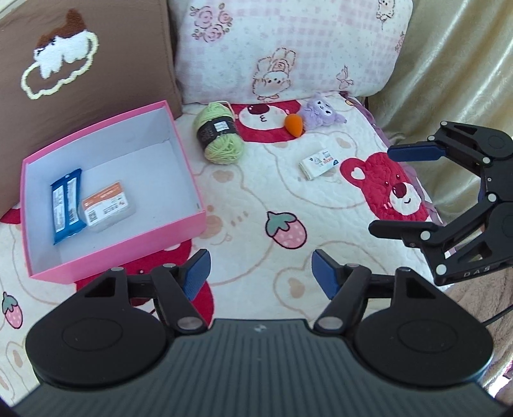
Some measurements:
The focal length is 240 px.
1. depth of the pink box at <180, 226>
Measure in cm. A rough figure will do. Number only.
30
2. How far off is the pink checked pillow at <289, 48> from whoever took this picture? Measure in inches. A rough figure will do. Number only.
17
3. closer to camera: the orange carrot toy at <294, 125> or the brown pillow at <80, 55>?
brown pillow
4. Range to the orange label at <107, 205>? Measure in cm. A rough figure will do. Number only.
34
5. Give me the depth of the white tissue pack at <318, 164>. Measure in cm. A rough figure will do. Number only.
47
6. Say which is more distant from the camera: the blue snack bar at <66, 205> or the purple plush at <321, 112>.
purple plush
